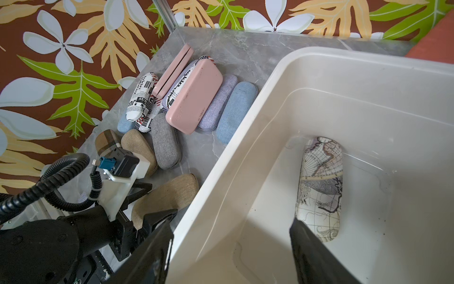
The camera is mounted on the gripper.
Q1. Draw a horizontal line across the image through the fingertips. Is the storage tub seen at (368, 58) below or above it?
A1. above

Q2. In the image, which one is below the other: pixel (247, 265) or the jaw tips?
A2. pixel (247, 265)

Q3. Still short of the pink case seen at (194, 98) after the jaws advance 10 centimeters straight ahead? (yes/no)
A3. yes

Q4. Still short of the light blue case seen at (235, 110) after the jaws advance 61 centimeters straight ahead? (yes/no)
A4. no

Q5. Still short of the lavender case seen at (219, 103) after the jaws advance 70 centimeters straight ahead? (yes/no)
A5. no

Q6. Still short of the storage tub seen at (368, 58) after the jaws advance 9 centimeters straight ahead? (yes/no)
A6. yes

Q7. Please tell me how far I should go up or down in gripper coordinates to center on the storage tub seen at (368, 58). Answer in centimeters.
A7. up: 8.6

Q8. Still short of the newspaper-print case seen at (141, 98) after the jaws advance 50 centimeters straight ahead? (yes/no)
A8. no

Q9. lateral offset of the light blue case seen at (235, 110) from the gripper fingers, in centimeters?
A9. right: 2.0

